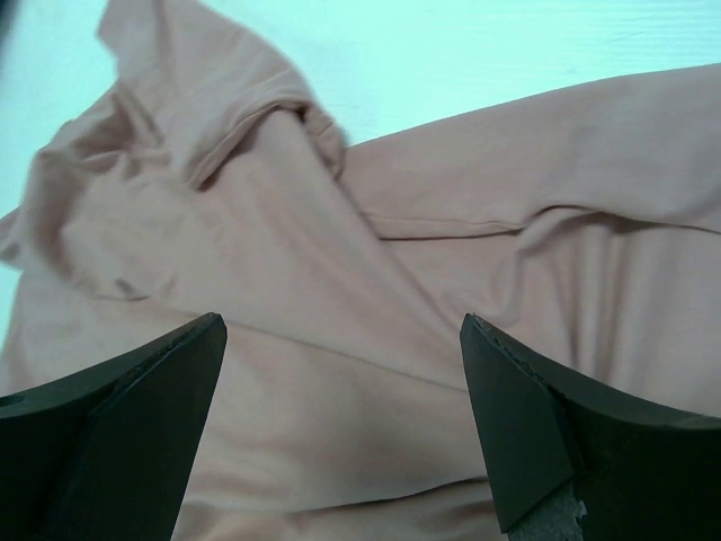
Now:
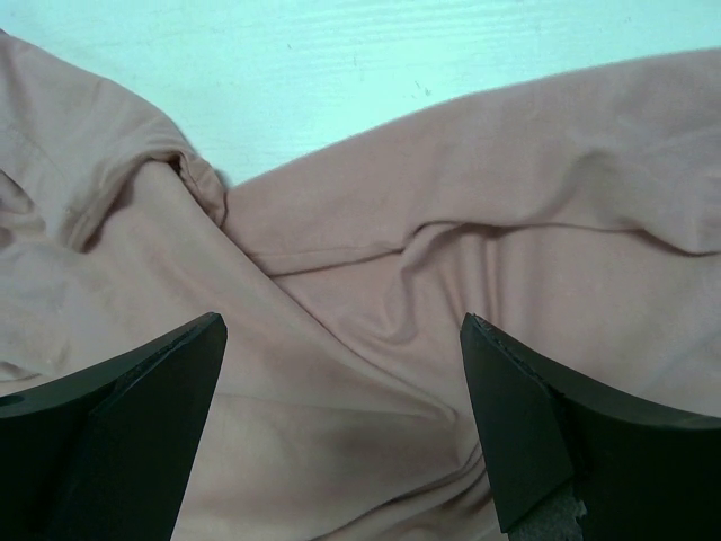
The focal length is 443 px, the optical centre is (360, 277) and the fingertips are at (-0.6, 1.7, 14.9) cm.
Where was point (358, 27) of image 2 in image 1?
out of view
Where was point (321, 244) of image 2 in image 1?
[435, 213]
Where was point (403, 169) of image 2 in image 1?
[535, 148]
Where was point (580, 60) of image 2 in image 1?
out of view
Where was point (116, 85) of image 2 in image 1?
[254, 34]
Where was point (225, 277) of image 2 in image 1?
[334, 233]
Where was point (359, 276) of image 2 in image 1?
[470, 252]
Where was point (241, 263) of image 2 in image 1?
[351, 221]
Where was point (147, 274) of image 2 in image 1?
[257, 219]
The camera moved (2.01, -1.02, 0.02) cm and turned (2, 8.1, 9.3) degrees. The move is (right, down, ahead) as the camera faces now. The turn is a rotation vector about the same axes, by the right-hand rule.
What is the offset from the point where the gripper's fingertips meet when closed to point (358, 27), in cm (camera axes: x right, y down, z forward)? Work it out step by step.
Match in image 1: out of view, so can't triangulate
Estimated depth ≈ 22.1 cm
Right of the camera = (x - centre x) * depth / focal length = (358 - 360) * 22.1 / 443 = -0.1 cm
Down from the camera = (y - centre y) * depth / focal length = (27 - 277) * 22.1 / 443 = -12.5 cm
Offset = (right, down, depth) - fingertips = (-0.1, -12.5, 22.1) - (-0.6, 1.7, 14.9) = (0.5, -14.2, 7.2) cm
Would the fingertips close on that exact spot? no
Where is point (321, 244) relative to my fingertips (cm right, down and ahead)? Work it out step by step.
Match in image 1: (435, 213)
Lens distortion: small
With the camera's turn undone = (435, 213) rotated by (-2, -8.1, -9.3) degrees = (362, 223)
Disparity in x = 362 - 321 = 41 px
Pixels from centre = 362 - 360 = 2 px
Depth = (focal length * move right - pixels from centre * move ahead) / disparity = (443 * 2.01 - 2 * 0.02) / 41 = (890.43 - 0.04) / 41 = 890.39 / 41 = 21.7 cm
Right of the camera = (x - centre x) * depth / focal length = (321 - 360) * 21.7 / 443 = -1.9 cm
Down from the camera = (y - centre y) * depth / focal length = (244 - 277) * 21.7 / 443 = -1.6 cm
Offset = (right, down, depth) - fingertips = (-1.9, -1.6, 21.7) - (-0.6, 1.7, 14.9) = (-1.3, -3.3, 6.8) cm
Would the fingertips close on that exact spot? no
